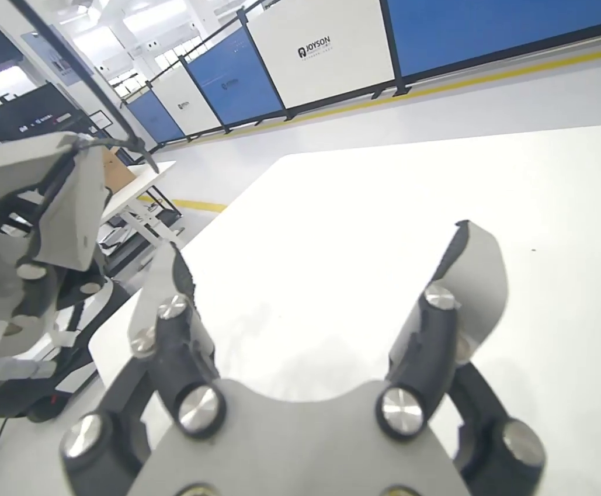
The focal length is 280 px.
Prompt: i need the depth for the point at (393, 316)
Use centimeters. Round it. Say it as you would aloud.
Response: twenty-seven centimetres

Prompt: What is the distance between the camera and the point at (439, 428) in centimeters? Round it. Say it as you would aloud.
Response: twenty centimetres

Prompt: Is the point at (500, 189) nearer than 50 centimetres to the camera or not?
Response: yes

Prompt: Estimate how far the point at (500, 189) lies from the point at (548, 261) in the physical scene. Use centimeters. Round it. Say it as you would aloud.
Response: eleven centimetres

Prompt: If you measured straight from the point at (439, 428) to the point at (393, 316) with a ruler, what would you get in centimeters? Round it. Say it as you would aloud.
Response: ten centimetres

Prompt: How far into the scene is the point at (548, 261), counting from the camera in centimeters? Round it. Say it as you would aloud.
Response: twenty-four centimetres

